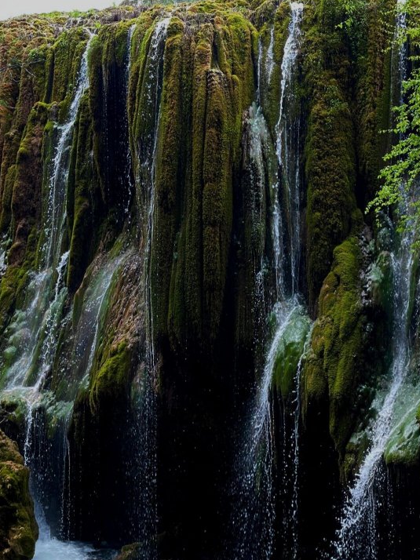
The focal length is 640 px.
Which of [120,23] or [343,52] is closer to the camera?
[343,52]

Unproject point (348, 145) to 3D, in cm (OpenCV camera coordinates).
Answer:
(289, -284, 1357)

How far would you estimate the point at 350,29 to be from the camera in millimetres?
14279

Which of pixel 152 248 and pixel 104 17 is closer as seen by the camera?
pixel 152 248

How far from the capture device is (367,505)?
10.6m

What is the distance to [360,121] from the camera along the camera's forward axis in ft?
45.0

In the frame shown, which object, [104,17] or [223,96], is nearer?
[223,96]

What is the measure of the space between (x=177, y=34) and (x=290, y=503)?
10803 mm

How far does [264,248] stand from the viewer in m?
13.7

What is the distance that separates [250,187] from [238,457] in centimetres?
575

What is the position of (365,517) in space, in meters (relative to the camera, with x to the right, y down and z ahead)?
(2.53, 3.87, 10.60)

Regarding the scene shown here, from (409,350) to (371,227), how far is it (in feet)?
8.96

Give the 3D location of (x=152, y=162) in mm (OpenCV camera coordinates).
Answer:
(-1348, -2753, 14866)

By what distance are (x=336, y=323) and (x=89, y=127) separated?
10.2 m

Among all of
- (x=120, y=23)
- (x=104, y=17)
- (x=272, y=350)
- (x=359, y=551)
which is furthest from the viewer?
(x=104, y=17)

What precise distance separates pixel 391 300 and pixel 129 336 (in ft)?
19.3

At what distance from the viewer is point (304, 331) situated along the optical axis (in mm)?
12736

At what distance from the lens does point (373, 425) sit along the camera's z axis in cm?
1102

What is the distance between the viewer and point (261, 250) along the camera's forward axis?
13691 millimetres

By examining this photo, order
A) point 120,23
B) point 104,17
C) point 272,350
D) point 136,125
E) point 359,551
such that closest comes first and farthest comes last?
point 359,551 < point 272,350 < point 136,125 < point 120,23 < point 104,17

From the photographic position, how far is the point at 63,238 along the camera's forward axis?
1895 cm

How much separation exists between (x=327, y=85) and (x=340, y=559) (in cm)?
952

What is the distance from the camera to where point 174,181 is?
1413cm
